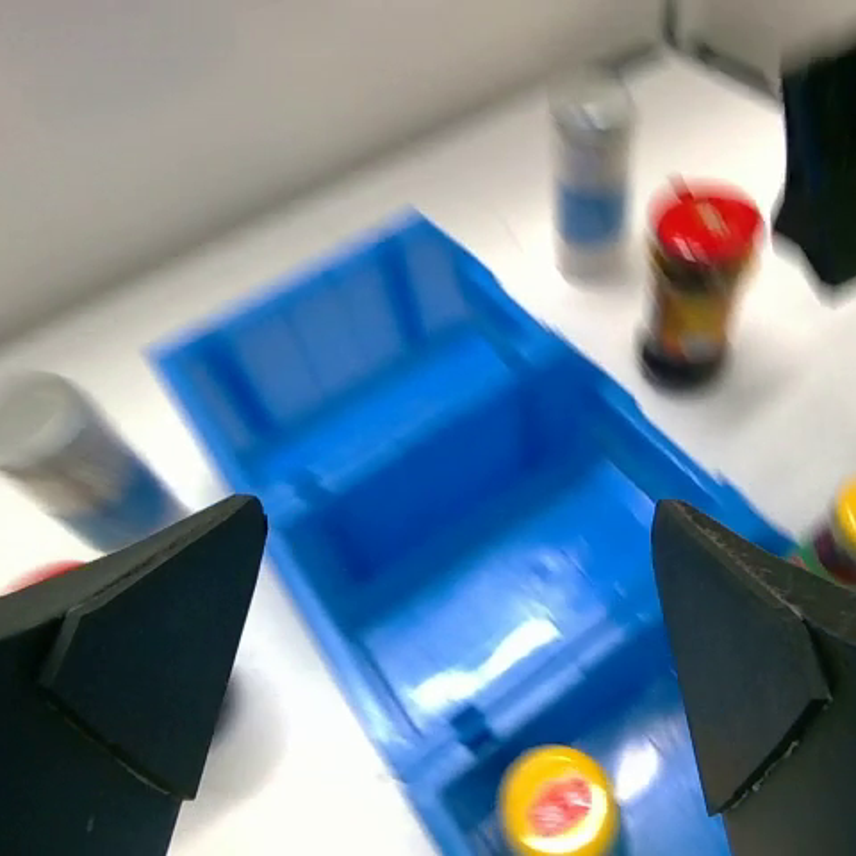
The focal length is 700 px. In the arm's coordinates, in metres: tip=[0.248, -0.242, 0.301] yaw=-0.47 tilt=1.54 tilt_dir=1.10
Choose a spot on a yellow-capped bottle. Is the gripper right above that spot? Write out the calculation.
Yellow-capped bottle: pixel (557, 798)
Going straight down, the gripper lands at: (498, 735)
Offset right in the picture ≈ 0.022 m
Offset up in the picture ≈ -0.038 m
Picture right, in the arm's axes = (cos(yaw), sin(yaw)) = (cos(-0.47), sin(-0.47)) = (0.892, -0.453)
Picture up, in the arm's axes = (-sin(yaw), cos(yaw)) = (0.453, 0.892)
Move = offset right × picture right + offset up × picture up = 0.022 × (0.892, -0.453) + (-0.038) × (0.453, 0.892) = (0.002, -0.044) m
Target = tip + move = (0.248, -0.242) + (0.002, -0.044) = (0.250, -0.286) m
Length of the move = √(0.002² + (-0.044)²) = 0.044 m
Lined up (within 0.02 m)? 0.044 ≥ 0.02, so no
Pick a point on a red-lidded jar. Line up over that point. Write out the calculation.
Red-lidded jar: pixel (703, 223)
Going straight down, the gripper lands at: (498, 735)
Offset right in the picture ≈ 0.128 m
Offset up in the picture ≈ 0.280 m
Picture right, in the arm's axes = (cos(yaw), sin(yaw)) = (cos(-0.47), sin(-0.47)) = (0.892, -0.453)
Picture up, in the arm's axes = (-sin(yaw), cos(yaw)) = (0.453, 0.892)
Move = offset right × picture right + offset up × picture up = 0.128 × (0.892, -0.453) + 0.280 × (0.453, 0.892) = (0.241, 0.192) m
Target = tip + move = (0.248, -0.242) + (0.241, 0.192) = (0.489, -0.050) m
Length of the move = √(0.241² + 0.192²) = 0.308 m
Lined up already (within 0.02 m)? 0.308 ≥ 0.02, so no
